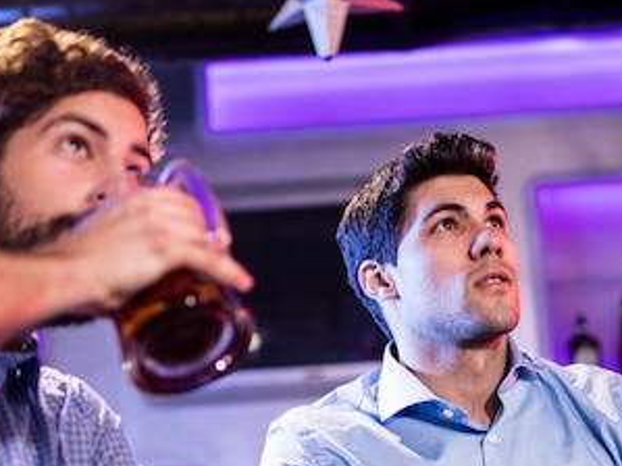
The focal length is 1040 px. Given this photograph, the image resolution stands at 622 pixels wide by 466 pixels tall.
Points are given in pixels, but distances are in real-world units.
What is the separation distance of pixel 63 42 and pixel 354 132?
95.4 inches

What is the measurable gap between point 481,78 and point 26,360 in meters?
2.84

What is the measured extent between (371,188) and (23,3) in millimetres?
1512

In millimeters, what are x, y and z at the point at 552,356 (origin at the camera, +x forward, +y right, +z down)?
(3501, 824, 421)

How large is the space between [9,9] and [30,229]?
2245 millimetres

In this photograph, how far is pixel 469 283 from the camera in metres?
1.81

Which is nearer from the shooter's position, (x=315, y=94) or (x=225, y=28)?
(x=225, y=28)

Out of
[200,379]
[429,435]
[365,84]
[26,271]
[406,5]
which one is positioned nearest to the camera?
[26,271]

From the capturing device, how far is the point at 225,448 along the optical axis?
341 cm

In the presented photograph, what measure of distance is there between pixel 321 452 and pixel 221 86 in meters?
2.43

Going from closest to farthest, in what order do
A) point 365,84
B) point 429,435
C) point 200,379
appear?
point 200,379 < point 429,435 < point 365,84

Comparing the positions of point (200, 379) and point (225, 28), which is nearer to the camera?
point (200, 379)

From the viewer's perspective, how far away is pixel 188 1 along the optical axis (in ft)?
10.2

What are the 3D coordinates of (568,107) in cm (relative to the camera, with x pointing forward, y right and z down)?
(370, 92, -45)

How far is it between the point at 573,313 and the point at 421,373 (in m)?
1.98

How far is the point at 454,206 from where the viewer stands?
75.5 inches

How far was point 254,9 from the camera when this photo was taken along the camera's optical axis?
10.2 feet

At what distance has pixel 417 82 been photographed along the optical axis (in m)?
3.78

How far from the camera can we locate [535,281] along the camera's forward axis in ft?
11.2

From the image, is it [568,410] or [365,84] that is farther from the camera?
[365,84]

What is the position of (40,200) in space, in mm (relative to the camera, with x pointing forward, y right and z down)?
(1081, -275, -32)

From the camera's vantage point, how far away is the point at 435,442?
65.7 inches

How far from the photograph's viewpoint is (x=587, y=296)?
3710mm
